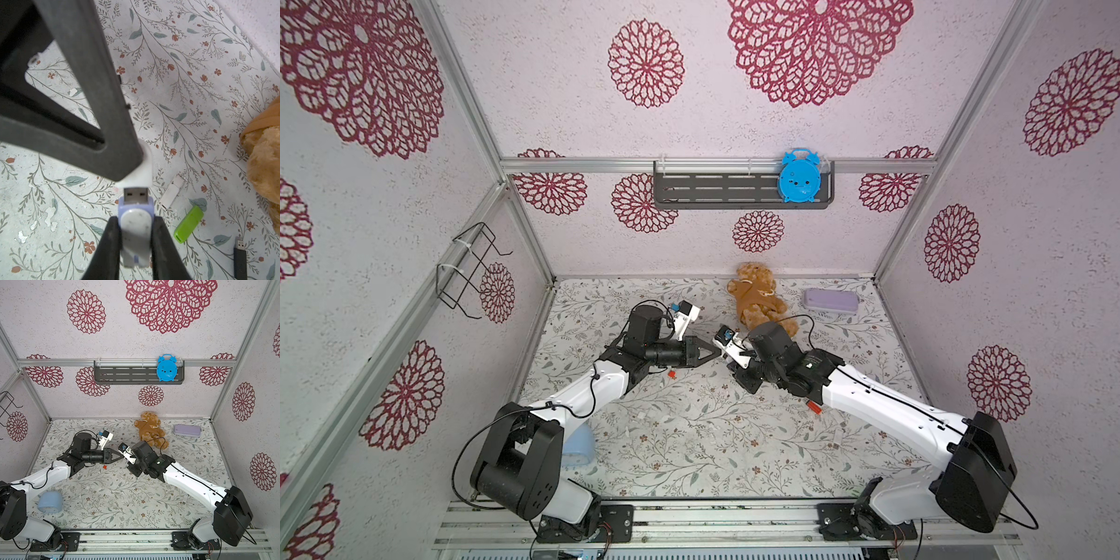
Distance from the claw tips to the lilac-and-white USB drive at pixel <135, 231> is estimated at 1.1cm.
